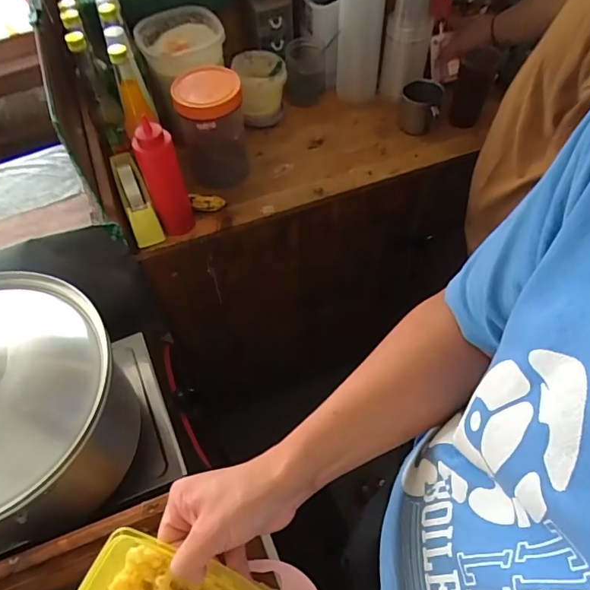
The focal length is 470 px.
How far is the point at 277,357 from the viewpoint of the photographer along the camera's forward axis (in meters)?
1.241

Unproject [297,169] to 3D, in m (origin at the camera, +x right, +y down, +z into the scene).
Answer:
(0.003, -0.251, 1.017)

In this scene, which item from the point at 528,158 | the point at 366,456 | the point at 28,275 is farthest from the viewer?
the point at 528,158

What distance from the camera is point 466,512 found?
0.310 m

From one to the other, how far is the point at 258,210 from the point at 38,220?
0.531 metres

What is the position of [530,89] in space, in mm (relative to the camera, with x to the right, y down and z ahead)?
(293, -251, 644)

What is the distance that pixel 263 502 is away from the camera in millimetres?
321

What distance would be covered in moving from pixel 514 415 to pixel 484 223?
584 millimetres

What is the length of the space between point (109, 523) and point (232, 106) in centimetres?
70.9

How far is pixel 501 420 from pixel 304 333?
96.0 centimetres

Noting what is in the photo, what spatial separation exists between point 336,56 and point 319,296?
519mm

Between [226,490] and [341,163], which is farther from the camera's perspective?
[341,163]

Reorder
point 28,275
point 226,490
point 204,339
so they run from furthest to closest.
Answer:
point 204,339, point 28,275, point 226,490

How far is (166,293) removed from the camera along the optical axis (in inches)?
39.55

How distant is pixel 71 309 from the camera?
0.584m

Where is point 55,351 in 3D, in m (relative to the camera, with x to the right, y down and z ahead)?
(-0.301, 0.073, 0.568)

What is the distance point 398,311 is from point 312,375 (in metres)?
0.292

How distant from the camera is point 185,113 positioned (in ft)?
2.922

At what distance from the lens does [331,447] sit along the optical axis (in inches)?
14.14

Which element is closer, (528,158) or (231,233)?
(528,158)

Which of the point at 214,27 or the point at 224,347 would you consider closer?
the point at 214,27

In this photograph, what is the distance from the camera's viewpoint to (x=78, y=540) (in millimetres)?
422

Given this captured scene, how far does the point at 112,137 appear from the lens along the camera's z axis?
0.925 meters
